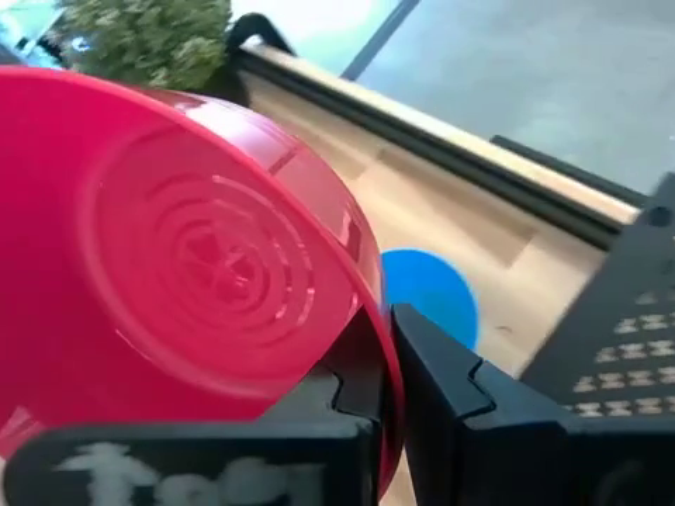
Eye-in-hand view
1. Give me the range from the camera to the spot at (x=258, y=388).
About 5.6 inches.
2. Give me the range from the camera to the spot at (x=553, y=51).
About 53.3 inches.
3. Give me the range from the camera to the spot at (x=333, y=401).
About 2.4 inches.
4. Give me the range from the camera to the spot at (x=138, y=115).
About 4.4 inches.
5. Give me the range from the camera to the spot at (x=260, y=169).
About 3.0 inches.
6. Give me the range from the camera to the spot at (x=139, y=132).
About 4.6 inches.
